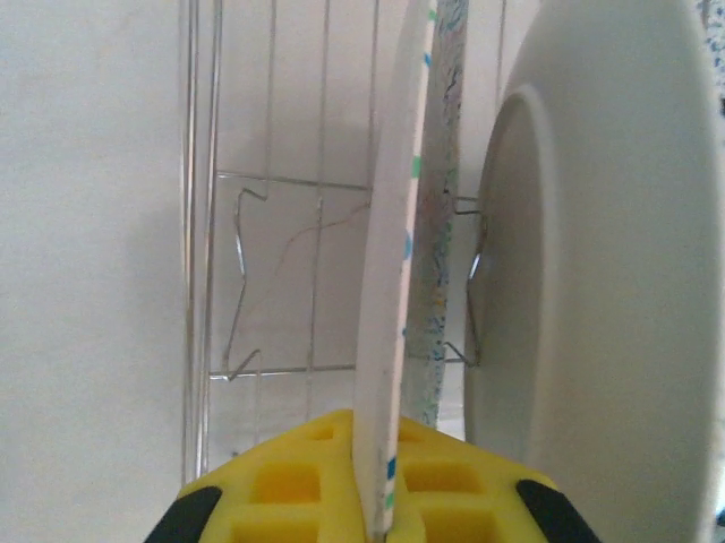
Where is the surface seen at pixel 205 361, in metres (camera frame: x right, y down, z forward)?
(-0.091, 0.053, 0.257)

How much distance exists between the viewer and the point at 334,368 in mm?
285

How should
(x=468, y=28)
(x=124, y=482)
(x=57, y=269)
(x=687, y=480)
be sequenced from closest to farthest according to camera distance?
1. (x=687, y=480)
2. (x=57, y=269)
3. (x=124, y=482)
4. (x=468, y=28)

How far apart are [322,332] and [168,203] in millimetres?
117

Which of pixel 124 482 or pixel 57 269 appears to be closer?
pixel 57 269

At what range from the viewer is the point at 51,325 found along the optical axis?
0.229 meters

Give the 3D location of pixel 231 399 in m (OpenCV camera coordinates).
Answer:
(-0.078, 0.077, 0.264)

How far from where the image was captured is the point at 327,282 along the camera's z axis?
0.909 feet

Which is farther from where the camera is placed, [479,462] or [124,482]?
[124,482]

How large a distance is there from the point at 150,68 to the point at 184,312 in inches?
5.22

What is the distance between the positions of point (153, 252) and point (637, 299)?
0.233 m

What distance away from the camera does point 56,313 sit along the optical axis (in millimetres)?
229

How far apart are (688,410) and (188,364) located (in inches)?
9.60

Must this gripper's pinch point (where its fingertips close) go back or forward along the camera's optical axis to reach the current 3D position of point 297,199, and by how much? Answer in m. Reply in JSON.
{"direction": "forward", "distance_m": 0.171}

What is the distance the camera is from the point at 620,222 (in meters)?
0.082

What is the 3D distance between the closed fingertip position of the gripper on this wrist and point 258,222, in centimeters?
18.7

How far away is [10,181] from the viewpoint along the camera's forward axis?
8.50 inches

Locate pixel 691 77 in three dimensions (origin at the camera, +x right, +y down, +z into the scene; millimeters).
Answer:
(51, -30, 69)

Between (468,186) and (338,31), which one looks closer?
(338,31)

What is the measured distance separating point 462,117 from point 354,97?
7.7 cm

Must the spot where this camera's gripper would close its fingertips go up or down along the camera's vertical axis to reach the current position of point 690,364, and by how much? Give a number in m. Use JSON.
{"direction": "up", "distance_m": 0.021}

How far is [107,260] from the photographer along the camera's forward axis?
235 millimetres

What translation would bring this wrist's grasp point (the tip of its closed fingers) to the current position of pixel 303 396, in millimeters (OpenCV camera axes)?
(-39, 44, 186)

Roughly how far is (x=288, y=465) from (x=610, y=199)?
0.250 feet

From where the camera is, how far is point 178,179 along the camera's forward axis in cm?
24.4

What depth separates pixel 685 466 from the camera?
0.064 m

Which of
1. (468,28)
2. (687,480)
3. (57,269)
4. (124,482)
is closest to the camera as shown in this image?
(687,480)
